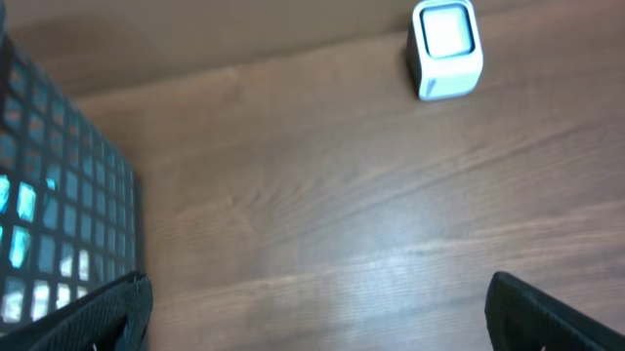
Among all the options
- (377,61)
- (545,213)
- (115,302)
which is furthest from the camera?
(377,61)

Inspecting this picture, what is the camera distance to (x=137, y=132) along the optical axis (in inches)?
20.81

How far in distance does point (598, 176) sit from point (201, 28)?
0.625 m

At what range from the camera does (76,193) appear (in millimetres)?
304

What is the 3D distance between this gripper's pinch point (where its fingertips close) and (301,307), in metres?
0.326

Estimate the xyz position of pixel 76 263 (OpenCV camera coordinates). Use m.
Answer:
(-0.211, 0.078, 0.280)

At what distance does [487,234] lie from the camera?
412 mm

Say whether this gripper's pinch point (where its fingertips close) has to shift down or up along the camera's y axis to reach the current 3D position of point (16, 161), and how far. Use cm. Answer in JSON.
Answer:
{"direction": "up", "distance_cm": 4.5}

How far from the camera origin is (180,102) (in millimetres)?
547

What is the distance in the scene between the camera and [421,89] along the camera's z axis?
48.1 cm

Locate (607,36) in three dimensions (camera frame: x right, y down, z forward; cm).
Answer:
(49.2, -23.4, 52.6)

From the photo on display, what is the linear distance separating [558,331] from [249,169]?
0.445 meters

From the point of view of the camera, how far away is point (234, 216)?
0.452 m

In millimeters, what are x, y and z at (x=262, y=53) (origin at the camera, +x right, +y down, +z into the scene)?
(-92, -223, 570)

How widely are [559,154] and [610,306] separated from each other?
201 mm

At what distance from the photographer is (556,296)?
37.6cm

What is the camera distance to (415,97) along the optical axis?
20.01 inches

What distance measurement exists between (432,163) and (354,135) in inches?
4.81

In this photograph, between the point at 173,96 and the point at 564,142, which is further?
the point at 173,96

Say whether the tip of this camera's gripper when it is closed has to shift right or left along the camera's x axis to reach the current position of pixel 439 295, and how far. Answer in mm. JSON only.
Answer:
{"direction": "right", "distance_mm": 156}

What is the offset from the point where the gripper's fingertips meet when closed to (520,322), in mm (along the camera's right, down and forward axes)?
(47, -1, -25)

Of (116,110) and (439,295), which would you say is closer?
(439,295)

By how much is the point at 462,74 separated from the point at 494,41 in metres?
0.151

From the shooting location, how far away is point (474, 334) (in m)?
0.366

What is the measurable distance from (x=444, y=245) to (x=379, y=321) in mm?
129

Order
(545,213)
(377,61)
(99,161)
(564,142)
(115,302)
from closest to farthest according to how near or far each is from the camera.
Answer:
(115,302)
(99,161)
(545,213)
(564,142)
(377,61)

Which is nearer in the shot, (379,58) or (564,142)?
(564,142)
